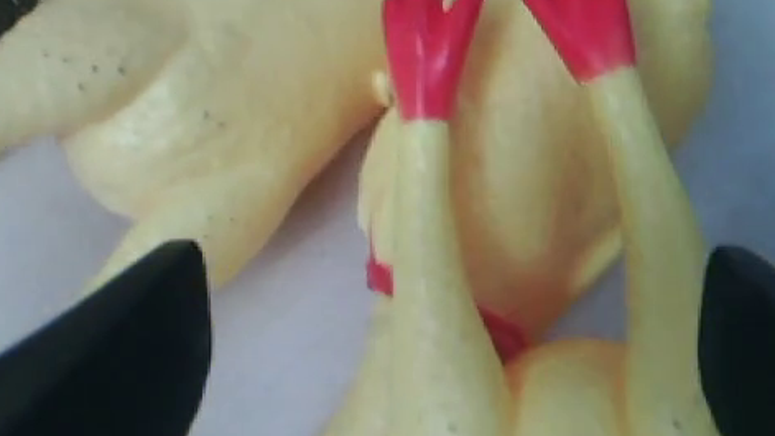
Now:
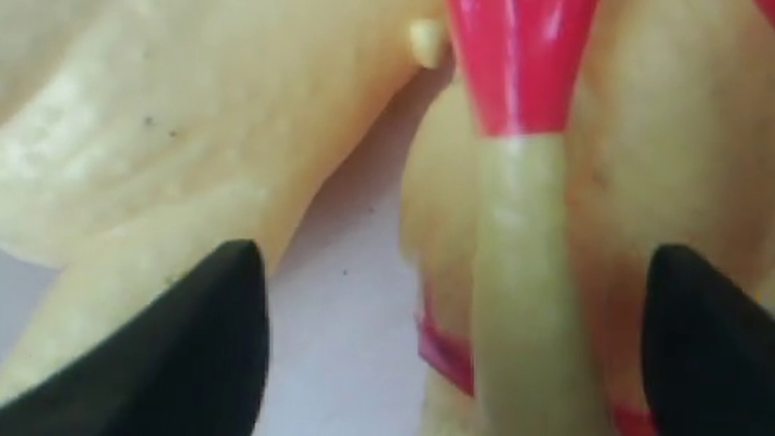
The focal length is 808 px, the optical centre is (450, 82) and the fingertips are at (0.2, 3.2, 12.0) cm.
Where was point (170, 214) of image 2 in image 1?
[213, 179]
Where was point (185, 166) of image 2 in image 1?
[225, 148]
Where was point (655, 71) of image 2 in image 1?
[510, 94]
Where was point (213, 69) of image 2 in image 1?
[246, 88]
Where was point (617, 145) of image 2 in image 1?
[488, 138]
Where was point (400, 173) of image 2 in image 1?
[361, 166]
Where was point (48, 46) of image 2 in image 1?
[154, 63]
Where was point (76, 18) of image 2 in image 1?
[170, 49]
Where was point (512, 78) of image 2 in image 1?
[420, 87]
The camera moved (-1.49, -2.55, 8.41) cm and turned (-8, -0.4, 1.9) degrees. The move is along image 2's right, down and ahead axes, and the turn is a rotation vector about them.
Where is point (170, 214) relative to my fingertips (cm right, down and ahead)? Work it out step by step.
Match in image 1: (213, 179)
Lens distortion: small
With the camera's turn undone = (213, 179) rotated by (8, 0.4, -1.9) degrees = (222, 73)
Disparity in y = 73 - 214 = -141 px
Pixels from centre = 73 - 82 = -9 px
Depth = (focal length * move down - pixels from centre * move ahead) / disparity = (808 * (-2.55) - (-9) * 8.41) / (-141) = (-2060.4 - (-75.69)) / (-141) = -1984.71 / (-141) = 14.1 cm
Right of the camera = (x - centre x) * depth / focal length = (170 - 450) * 14.1 / 808 = -4.9 cm
Down from the camera = (y - centre y) * depth / focal length = (214 - 82) * 14.1 / 808 = 2.3 cm
Offset = (right, down, depth) - fingertips = (-4.9, 2.3, 14.1) - (0.2, 3.2, 12.0) = (-5.1, -0.9, 2.1) cm
Would the fingertips close on that exact spot? no
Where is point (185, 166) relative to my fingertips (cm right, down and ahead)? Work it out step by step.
Match in image 1: (225, 148)
Lens distortion: small
With the camera's turn undone = (225, 148) rotated by (8, 0.4, -1.9) degrees = (232, 42)
Disparity in y = 42 - 166 = -124 px
Pixels from centre = 42 - 82 = -40 px
Depth = (focal length * move down - pixels from centre * move ahead) / disparity = (808 * (-2.55) - (-40) * 8.41) / (-124) = (-2060.4 - (-336.4)) / (-124) = -1724 / (-124) = 13.9 cm
Right of the camera = (x - centre x) * depth / focal length = (185 - 450) * 13.9 / 808 = -4.6 cm
Down from the camera = (y - centre y) * depth / focal length = (166 - 82) * 13.9 / 808 = 1.4 cm
Offset = (right, down, depth) - fingertips = (-4.6, 1.4, 13.9) - (0.2, 3.2, 12.0) = (-4.8, -1.8, 1.9) cm
Would the fingertips close on that exact spot? no
